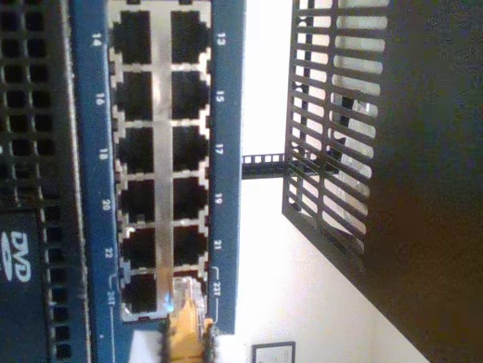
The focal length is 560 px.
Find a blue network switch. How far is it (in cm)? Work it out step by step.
Position in the image: (228, 140)
Edge pixels: (83, 182), (239, 182)
Size in pixels = 239 - 83 = 156 px
True size ≈ 4.3 cm
Depth = focal length * true size / size in pixels = 560 * 4.3 / 156 = 15.4 cm
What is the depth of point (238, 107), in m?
0.152
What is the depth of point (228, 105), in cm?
15.1
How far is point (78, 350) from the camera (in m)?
0.155
